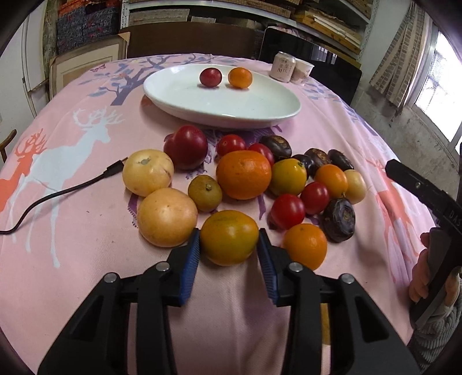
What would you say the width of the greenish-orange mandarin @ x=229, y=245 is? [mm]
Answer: approximately 37 mm
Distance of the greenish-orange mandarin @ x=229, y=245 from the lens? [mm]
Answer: approximately 101 mm
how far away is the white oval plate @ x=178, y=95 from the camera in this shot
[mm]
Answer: approximately 251 mm
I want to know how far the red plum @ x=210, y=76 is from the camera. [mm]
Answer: approximately 264 mm
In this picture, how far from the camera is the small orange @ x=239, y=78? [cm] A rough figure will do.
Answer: approximately 28 cm
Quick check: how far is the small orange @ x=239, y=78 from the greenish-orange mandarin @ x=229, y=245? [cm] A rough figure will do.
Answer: approximately 30 cm
